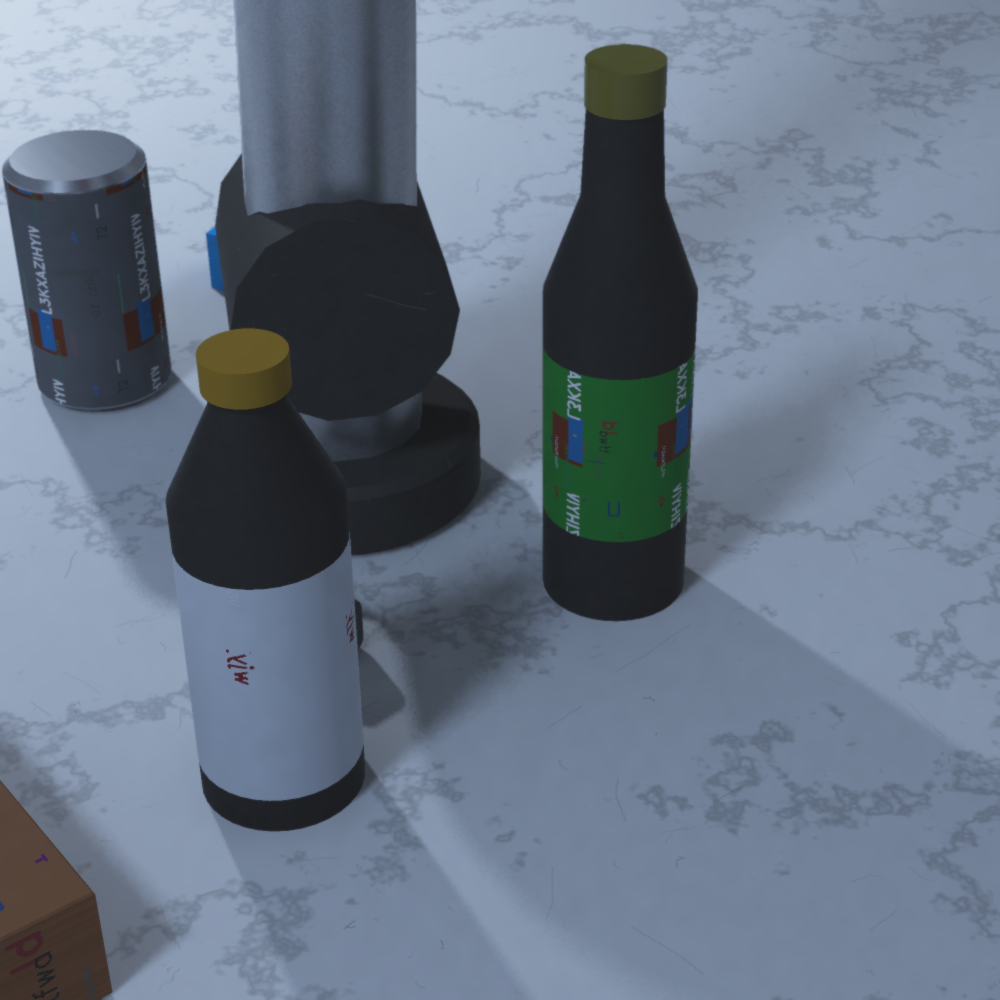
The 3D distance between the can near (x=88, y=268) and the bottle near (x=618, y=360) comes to 0.292 meters.
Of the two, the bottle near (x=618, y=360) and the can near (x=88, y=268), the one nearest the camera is the bottle.
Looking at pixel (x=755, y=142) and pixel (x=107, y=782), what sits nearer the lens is pixel (x=107, y=782).
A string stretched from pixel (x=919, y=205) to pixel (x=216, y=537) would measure 0.625 meters.
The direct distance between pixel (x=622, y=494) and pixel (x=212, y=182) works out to 0.492 meters.
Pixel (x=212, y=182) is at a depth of 1.172 meters.
